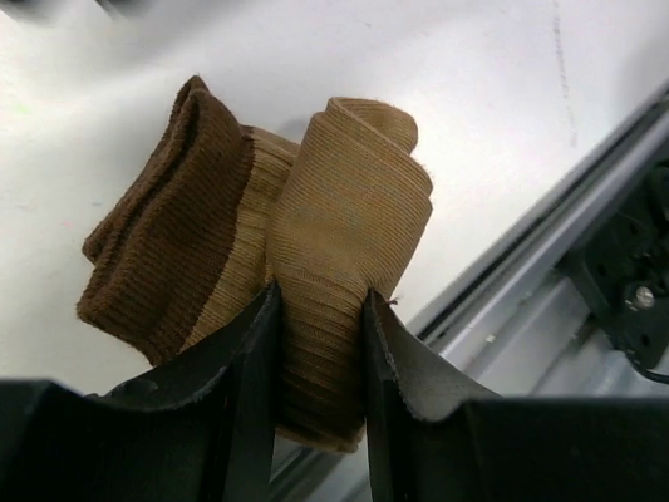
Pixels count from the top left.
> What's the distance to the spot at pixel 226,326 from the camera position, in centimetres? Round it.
11 centimetres
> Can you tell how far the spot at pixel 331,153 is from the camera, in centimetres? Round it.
13 centimetres
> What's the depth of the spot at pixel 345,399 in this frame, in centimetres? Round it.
13 centimetres
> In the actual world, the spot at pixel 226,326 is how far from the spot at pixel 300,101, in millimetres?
106 millimetres
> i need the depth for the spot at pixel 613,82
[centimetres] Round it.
30 centimetres
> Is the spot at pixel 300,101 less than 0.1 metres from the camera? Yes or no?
no
